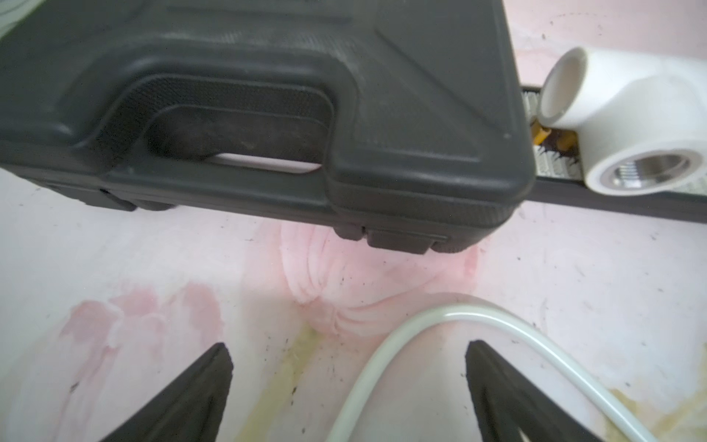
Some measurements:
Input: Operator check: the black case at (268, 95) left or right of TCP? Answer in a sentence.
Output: Aligning the TCP with the black case at (268, 95) requires a shift to the left.
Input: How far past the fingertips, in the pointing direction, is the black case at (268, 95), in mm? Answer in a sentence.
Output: The black case at (268, 95) lies ahead of the gripper tips, along the gripper axis, by 52mm.
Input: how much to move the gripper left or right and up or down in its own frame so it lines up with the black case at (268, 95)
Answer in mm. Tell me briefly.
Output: Go 34mm left and 83mm up.
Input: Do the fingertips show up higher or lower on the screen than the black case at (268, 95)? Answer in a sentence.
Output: In the shot, the fingertips appear lower than the black case at (268, 95).
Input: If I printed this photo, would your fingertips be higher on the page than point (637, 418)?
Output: Yes.
